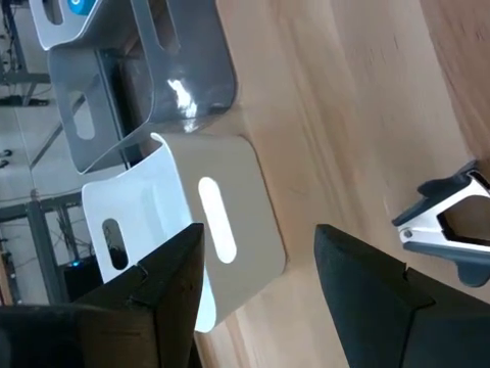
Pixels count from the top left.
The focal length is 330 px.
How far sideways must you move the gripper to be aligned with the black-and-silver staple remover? Right by 9.9 centimeters
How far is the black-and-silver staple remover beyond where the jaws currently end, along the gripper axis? Approx. 2.8 centimeters
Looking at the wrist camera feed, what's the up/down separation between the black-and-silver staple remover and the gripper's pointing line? Down by 2.2 centimeters
